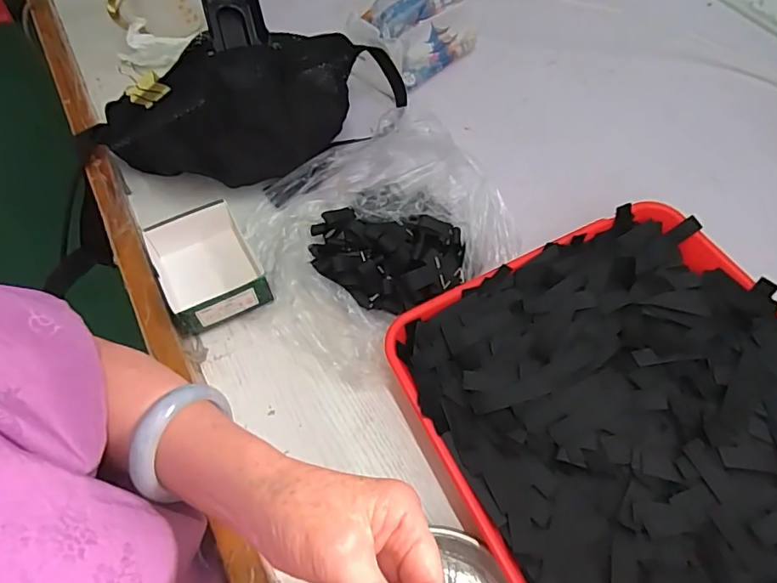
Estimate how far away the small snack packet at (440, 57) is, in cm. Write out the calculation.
Edge pixels: (402, 78), (474, 31)
True size: about 10.3 cm
Size in the image = sqrt((474 - 402)^2 + (78 - 31)^2) = 86 px
Focal length: about 520 px
Depth = focal length * true size / size in the image = 520 * 10.3 / 86 = 62.3 cm
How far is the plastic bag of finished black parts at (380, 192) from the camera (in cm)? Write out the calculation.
Edge pixels: (273, 329), (466, 153)
True size: about 24.2 cm
Size in the image = sqrt((466 - 273)^2 + (329 - 153)^2) = 261 px
Depth = focal length * true size / size in the image = 520 * 24.2 / 261 = 48.2 cm
